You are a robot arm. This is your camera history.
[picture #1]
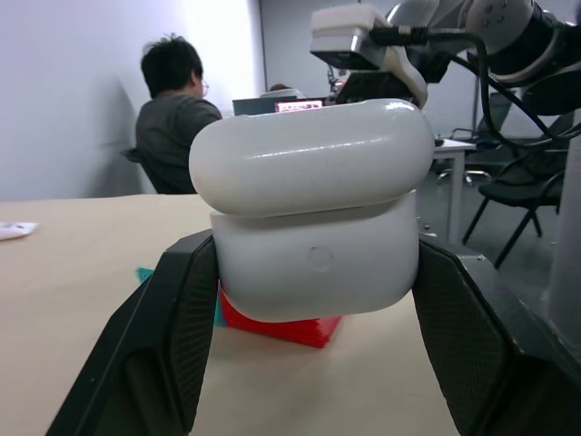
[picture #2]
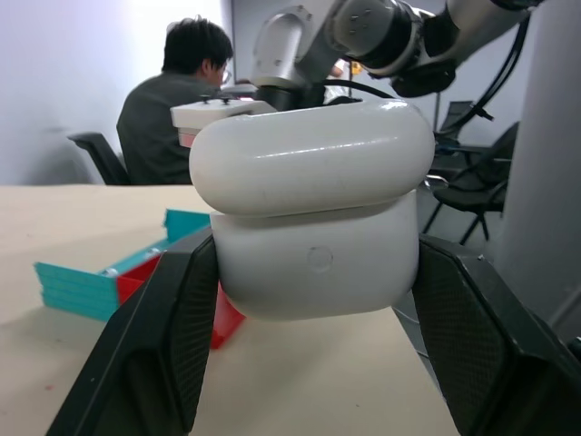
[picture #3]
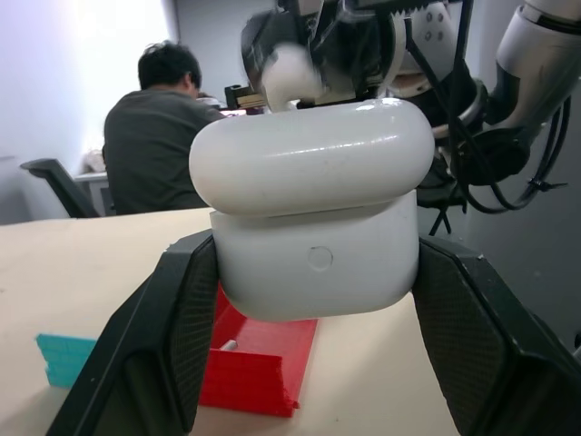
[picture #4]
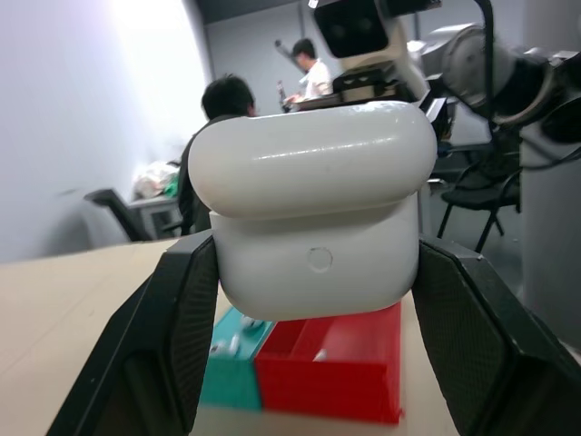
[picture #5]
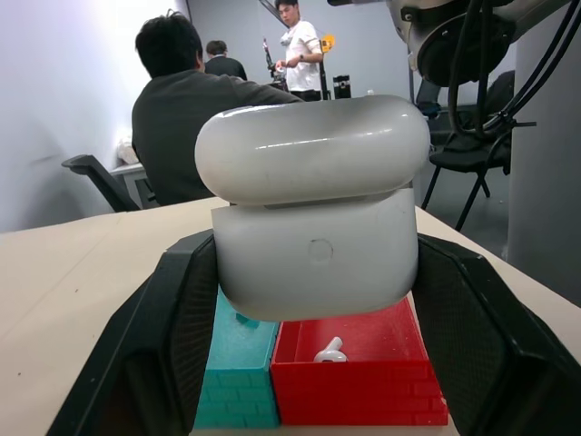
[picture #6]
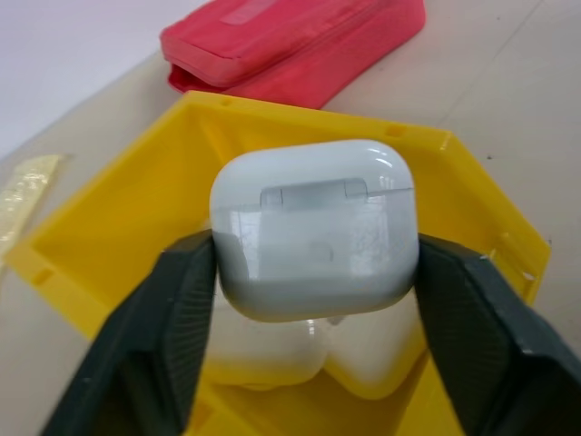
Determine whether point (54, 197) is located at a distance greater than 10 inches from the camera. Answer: yes
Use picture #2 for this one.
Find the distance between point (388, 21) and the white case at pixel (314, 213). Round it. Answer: Best guess: 12 inches.
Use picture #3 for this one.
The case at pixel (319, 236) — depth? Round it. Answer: The depth is 3 inches.
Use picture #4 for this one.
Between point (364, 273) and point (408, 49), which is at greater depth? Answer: Point (408, 49), by depth.
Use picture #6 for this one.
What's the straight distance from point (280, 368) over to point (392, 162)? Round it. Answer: About 3 inches.
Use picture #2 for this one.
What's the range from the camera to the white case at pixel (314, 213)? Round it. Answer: The white case at pixel (314, 213) sits about 3 inches away.
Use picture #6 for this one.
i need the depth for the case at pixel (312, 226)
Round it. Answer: I'd estimate 3 inches.
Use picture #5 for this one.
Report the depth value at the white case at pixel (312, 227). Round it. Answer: 3 inches, roughly.
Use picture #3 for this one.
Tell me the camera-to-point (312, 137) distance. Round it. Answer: It's 3 inches away.
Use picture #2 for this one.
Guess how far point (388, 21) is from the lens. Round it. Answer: Looks like 12 inches.
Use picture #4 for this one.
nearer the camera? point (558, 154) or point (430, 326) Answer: It's point (430, 326).
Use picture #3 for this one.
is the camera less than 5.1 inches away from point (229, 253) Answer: yes
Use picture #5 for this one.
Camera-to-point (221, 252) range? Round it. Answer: About 4 inches from the camera.
